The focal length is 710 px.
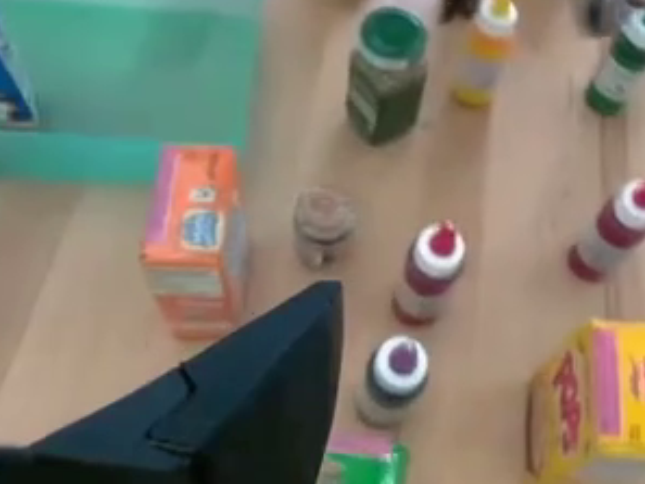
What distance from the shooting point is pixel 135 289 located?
0.486 meters

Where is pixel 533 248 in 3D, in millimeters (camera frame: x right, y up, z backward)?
(156, -5, -505)

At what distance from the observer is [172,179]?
37.9 centimetres

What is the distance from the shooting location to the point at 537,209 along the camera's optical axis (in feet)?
1.701

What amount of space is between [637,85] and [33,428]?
519 mm

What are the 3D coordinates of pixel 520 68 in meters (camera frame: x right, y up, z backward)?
(0.169, 0.149, -0.578)

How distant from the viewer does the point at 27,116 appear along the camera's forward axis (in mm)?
513

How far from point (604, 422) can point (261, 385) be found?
0.300 m

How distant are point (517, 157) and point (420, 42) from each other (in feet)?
0.470

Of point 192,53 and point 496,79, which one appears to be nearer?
point 496,79

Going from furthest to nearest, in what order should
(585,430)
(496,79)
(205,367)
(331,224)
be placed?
(496,79), (331,224), (585,430), (205,367)

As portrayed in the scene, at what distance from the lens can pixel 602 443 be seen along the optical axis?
1.065 ft

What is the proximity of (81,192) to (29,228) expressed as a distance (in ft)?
0.132

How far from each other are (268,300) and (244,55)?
0.211 meters

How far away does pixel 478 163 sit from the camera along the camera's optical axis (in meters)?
0.535

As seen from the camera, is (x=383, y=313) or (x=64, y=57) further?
(x=64, y=57)

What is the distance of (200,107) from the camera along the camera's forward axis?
55.0 centimetres

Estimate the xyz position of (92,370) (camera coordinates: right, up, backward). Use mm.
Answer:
(-138, -77, -463)

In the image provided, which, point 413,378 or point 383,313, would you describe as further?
point 383,313

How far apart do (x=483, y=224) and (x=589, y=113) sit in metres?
0.148

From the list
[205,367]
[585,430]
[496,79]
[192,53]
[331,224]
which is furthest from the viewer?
[192,53]

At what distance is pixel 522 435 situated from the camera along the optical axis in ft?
1.468

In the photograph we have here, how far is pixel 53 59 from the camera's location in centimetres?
55.6
